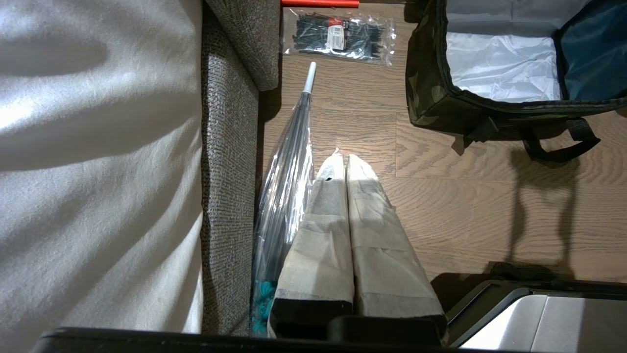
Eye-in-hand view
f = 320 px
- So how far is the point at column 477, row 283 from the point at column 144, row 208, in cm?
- roughly 63 centimeters
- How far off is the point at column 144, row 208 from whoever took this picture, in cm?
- roughly 21 centimeters
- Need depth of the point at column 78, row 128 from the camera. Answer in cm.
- roughly 15 centimeters
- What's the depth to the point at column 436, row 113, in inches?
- roughly 23 inches
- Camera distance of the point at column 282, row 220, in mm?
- roughly 590 millimeters
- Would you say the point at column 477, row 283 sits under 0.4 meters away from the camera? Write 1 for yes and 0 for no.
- 0
